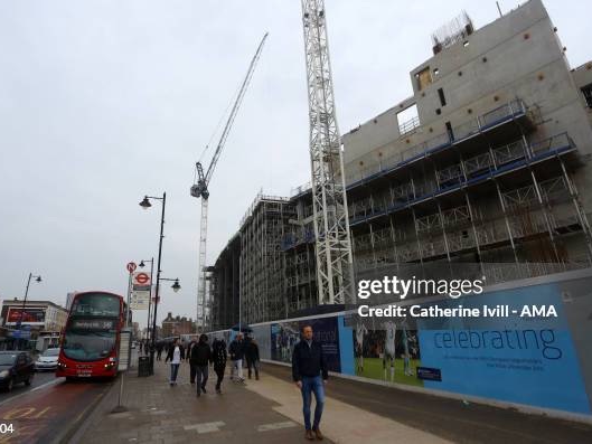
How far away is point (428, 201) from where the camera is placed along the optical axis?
23.6 meters

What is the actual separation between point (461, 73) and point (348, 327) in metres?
22.1

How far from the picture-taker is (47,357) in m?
20.4

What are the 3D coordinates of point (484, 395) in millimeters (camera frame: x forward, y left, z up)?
(7858, -4155, -3845)

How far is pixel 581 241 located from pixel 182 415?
807 inches

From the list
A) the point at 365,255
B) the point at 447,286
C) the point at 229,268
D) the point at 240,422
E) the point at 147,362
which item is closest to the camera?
the point at 240,422

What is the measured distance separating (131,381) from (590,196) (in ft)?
78.2

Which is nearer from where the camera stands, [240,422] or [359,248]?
[240,422]

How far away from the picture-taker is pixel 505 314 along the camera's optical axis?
760 centimetres

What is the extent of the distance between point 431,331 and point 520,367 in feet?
7.67

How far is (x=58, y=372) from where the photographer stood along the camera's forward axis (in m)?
13.6

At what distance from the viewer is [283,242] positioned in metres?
36.5

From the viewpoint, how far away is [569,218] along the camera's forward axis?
60.5 feet

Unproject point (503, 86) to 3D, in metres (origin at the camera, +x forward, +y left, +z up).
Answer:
(23.22, -13.49, 8.84)

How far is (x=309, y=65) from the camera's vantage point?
34452 millimetres

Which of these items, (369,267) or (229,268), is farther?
(229,268)

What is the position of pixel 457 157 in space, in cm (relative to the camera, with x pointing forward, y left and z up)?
(2411, -1095, 442)

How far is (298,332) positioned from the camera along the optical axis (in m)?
16.5

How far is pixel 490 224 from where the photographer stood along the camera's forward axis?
21462mm

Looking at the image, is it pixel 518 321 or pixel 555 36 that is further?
pixel 555 36

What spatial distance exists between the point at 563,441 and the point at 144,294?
15.0m

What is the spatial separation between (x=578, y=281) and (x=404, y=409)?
4143 mm

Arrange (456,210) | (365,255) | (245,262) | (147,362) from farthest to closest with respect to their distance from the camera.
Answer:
(245,262)
(365,255)
(456,210)
(147,362)
